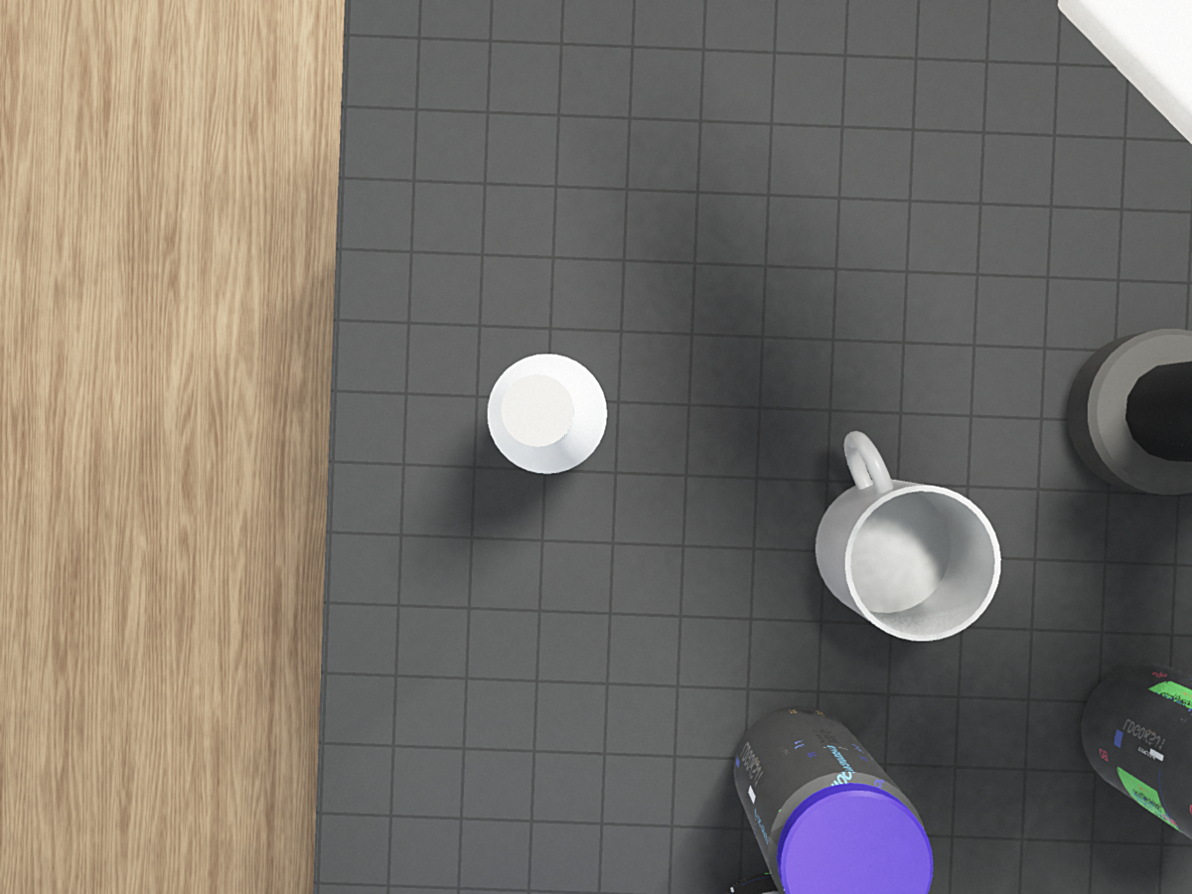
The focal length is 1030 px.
Query: Tell me how far into the scene the jar near 827,810 sits, measured from the camera. In millimetres, please. Answer in JSON.
Result: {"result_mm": 509}
Query: Guess how far the bottle near 546,413 is from the lens. In millimetres, please. Answer in JSON.
Result: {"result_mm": 427}
Query: From the viewpoint of this shot, is the mug near 906,551 under 310 mm away? Answer in JSON.
Result: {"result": false}
